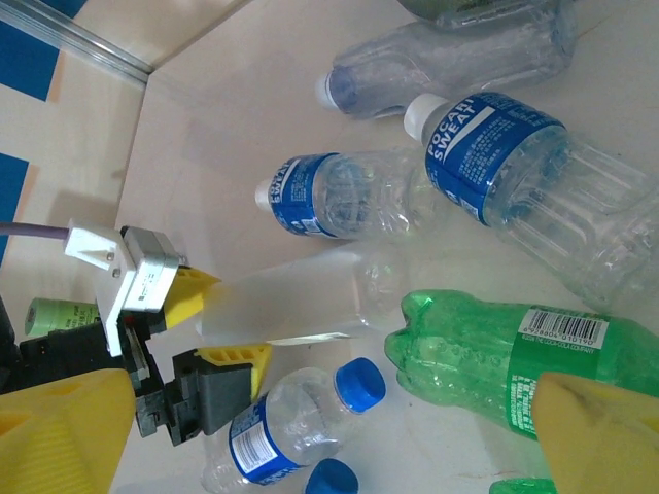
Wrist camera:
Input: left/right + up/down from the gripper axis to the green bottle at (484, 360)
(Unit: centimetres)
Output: right by 6.8 cm, then down by 5.5 cm
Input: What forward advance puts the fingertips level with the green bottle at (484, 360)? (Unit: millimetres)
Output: 70 mm
